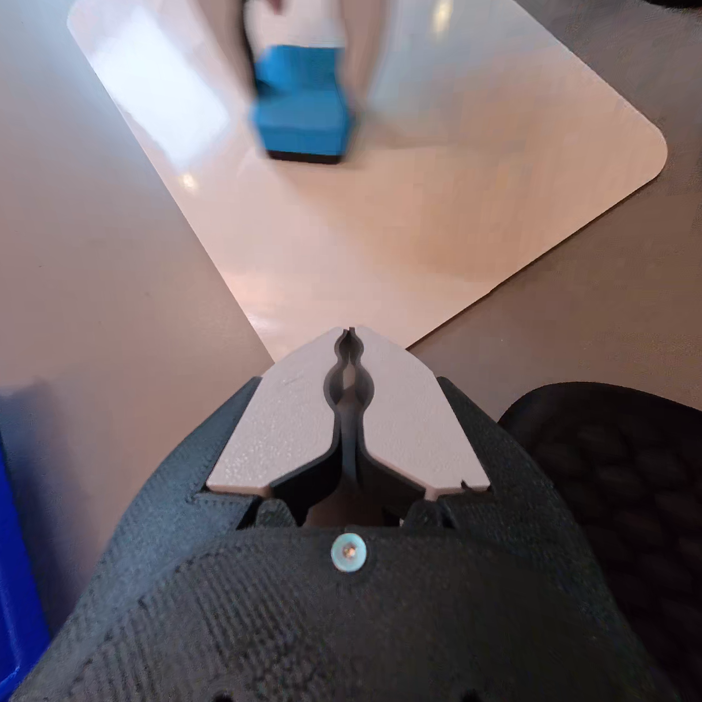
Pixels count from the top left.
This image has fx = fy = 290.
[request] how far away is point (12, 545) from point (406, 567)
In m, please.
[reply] 0.187 m
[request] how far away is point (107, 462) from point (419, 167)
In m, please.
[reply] 0.224 m
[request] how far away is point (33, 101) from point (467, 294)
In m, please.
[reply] 0.300 m
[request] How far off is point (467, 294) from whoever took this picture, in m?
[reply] 0.147 m
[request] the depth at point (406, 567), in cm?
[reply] 4.8 cm
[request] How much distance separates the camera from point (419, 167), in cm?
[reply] 16.1 cm
